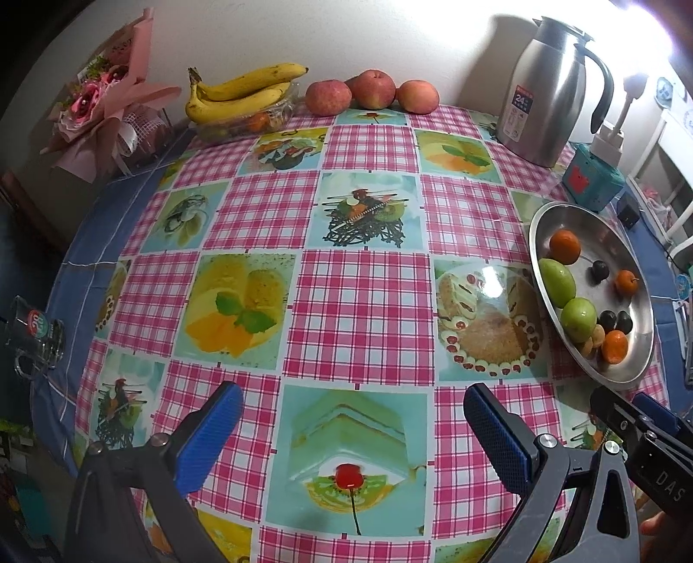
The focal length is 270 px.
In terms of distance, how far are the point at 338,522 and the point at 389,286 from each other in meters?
0.21

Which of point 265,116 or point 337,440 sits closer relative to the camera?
point 337,440

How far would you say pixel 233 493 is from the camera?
16.2 cm

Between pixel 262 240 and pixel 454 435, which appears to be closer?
pixel 454 435

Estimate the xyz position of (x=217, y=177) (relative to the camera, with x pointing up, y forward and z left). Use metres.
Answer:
(0.184, 0.319, 0.194)

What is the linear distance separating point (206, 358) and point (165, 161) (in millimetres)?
436

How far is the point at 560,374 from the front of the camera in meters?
0.19

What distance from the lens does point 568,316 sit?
176 mm

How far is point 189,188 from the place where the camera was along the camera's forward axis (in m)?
0.32

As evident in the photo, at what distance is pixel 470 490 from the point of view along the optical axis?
0.510ft

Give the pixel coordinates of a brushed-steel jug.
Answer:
[550,91]

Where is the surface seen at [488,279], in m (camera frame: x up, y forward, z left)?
(0.025, 0.237, -0.135)

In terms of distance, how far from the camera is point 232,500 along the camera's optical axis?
159mm

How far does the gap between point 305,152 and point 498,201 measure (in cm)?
26.7

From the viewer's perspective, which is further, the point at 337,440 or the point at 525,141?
the point at 525,141

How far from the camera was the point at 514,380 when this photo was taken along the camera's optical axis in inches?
7.73

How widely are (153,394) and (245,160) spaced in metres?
0.33

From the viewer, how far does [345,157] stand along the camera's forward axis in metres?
0.32
